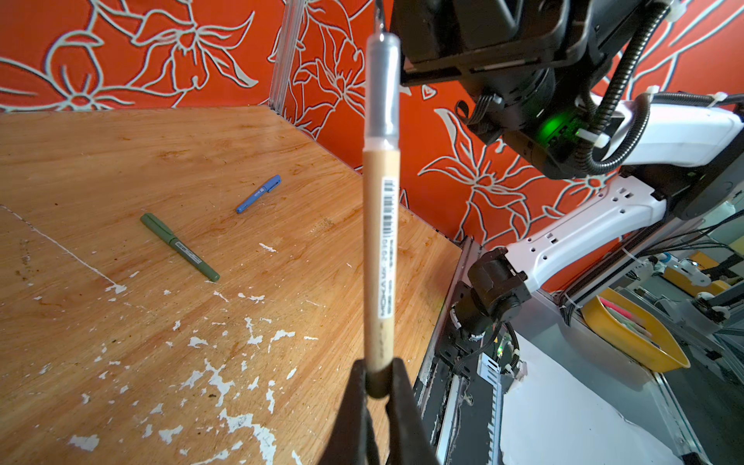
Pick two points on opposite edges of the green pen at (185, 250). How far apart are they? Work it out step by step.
True span ≈ 13.9 cm
Opposite edges: (143, 215), (218, 278)
Apparent span = √((218 - 143)² + (278 - 215)²) = 98 px
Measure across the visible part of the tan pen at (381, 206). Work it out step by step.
True span ≈ 1.0 cm
Opposite edges: (363, 206), (398, 206)
Apparent span = 398 - 363 = 35 px
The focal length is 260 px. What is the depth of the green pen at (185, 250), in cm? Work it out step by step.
Depth = focal length · true span / apparent span = 260 · 13.9 / 98 = 36.9 cm
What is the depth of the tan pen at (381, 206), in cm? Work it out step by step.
Depth = focal length · true span / apparent span = 260 · 1.0 / 35 = 7.4 cm
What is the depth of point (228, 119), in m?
0.655
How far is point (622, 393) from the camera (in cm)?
54.1
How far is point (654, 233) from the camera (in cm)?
56.2
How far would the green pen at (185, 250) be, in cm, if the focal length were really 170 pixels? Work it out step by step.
Depth = focal length · true span / apparent span = 170 · 13.9 / 98 = 24.1 cm
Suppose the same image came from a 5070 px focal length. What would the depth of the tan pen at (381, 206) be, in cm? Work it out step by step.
Depth = focal length · true span / apparent span = 5070 · 1.0 / 35 = 144.9 cm
